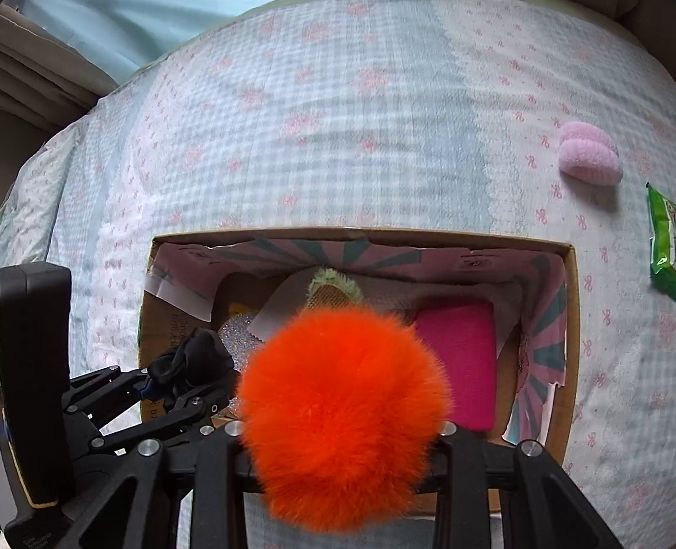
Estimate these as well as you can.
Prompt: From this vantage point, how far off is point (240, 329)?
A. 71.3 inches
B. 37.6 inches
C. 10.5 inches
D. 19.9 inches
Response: C. 10.5 inches

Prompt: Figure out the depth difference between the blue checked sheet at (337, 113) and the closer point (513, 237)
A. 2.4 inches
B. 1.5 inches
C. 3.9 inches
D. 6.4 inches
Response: D. 6.4 inches

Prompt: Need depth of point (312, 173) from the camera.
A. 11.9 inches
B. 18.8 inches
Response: A. 11.9 inches

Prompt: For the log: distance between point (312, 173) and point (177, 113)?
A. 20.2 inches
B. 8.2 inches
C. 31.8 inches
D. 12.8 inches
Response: D. 12.8 inches

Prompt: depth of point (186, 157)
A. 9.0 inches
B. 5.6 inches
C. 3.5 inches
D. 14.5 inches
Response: D. 14.5 inches

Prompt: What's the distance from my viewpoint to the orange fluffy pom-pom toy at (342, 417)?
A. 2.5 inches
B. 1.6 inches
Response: A. 2.5 inches

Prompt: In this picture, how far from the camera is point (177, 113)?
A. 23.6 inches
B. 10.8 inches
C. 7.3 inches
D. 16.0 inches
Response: D. 16.0 inches

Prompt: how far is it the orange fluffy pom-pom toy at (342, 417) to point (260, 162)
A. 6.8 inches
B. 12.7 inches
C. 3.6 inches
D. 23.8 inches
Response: B. 12.7 inches

